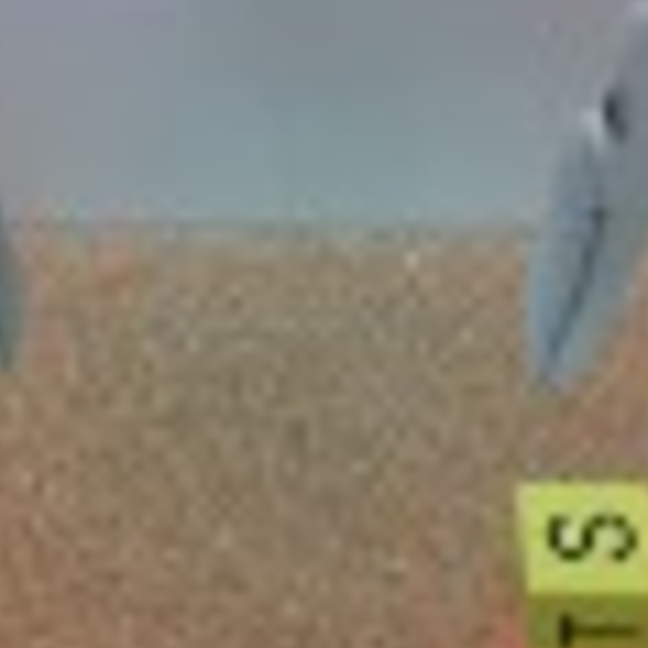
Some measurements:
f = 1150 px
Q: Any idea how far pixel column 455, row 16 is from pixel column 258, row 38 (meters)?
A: 0.082 meters
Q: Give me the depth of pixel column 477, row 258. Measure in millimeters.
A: 474 millimeters
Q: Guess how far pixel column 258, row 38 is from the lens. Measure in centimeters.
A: 47.9 centimeters
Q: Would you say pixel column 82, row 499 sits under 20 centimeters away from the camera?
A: No
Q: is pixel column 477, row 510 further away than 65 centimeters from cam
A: No
